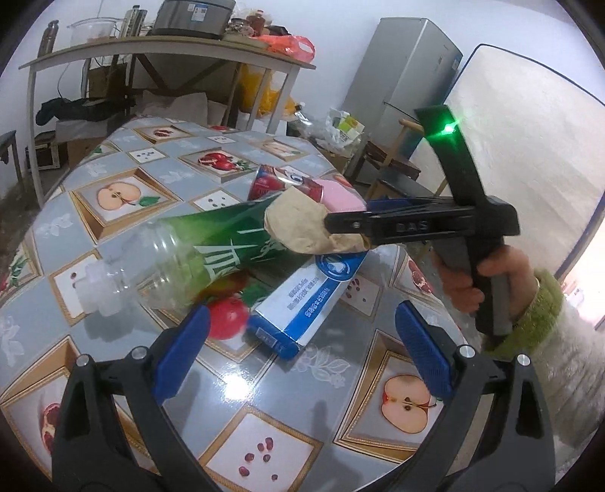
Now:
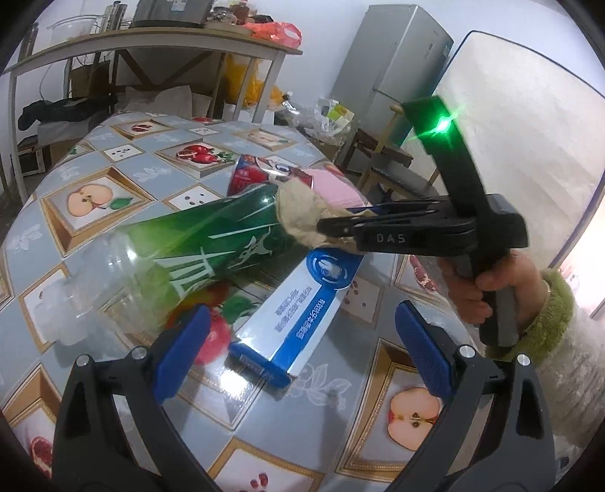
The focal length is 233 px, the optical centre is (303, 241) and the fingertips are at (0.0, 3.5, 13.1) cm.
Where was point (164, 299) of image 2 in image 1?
[197, 280]
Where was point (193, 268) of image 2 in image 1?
[223, 256]
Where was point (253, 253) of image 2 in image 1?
[271, 248]
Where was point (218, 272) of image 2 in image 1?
[242, 261]
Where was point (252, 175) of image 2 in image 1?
[270, 183]
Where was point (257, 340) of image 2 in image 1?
[272, 316]
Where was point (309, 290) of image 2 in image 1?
[316, 280]
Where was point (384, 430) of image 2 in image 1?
[378, 409]
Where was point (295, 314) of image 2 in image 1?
[304, 297]
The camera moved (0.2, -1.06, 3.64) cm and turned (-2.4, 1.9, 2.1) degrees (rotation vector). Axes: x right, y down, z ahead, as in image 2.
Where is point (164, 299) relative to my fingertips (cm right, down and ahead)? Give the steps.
Match in image 1: (197, 280)
Lens distortion: too large to triangulate
Depth by eye ≈ 11.8 cm
Right of the camera ≈ -8.3 cm
Down from the camera ≈ 3.5 cm
Offset = (right, down, depth) - fingertips = (-8.3, 3.5, 11.8) - (0.0, 3.5, 13.1) = (-8.3, 0.0, -1.3) cm
Would closing now pinch that exact spot? no
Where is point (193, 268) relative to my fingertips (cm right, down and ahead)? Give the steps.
Match in image 1: (223, 256)
Lens distortion: too large to triangulate
Depth by eye ≈ 13.5 cm
Right of the camera ≈ -7.0 cm
Down from the camera ≈ 1.7 cm
Offset = (right, down, depth) - fingertips = (-7.0, 1.7, 13.5) - (0.0, 3.5, 13.1) = (-7.0, -1.8, 0.4) cm
Would closing now pinch that exact spot? no
